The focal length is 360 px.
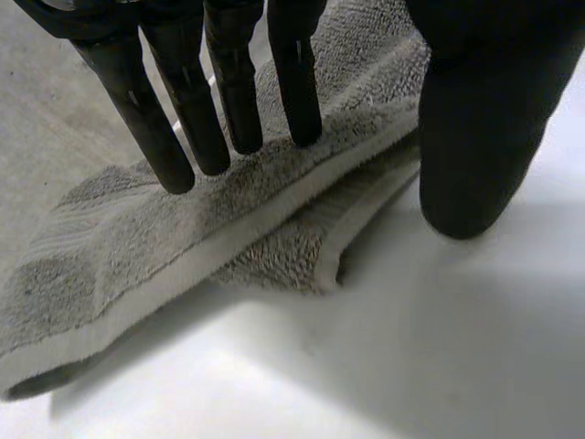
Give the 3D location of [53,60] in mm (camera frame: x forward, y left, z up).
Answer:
(512, 345, 233)

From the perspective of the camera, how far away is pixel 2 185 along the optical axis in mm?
474

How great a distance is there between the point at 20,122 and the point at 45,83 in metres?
0.066

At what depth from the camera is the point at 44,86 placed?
504mm

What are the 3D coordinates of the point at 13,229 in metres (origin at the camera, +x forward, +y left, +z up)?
(0.481, 0.379, -0.009)

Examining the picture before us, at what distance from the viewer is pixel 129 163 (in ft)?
1.899

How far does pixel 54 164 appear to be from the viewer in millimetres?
512

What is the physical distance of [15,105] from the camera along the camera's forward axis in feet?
1.587

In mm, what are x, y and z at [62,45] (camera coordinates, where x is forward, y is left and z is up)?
(520, 337, 259)

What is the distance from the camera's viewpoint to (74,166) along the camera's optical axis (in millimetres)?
528

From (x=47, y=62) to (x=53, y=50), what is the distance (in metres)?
0.021

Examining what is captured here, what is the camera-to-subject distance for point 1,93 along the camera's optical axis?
475 millimetres

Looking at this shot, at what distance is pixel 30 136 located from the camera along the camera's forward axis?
494 mm

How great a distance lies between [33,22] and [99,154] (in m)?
0.192

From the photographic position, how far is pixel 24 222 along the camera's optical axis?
1.603ft
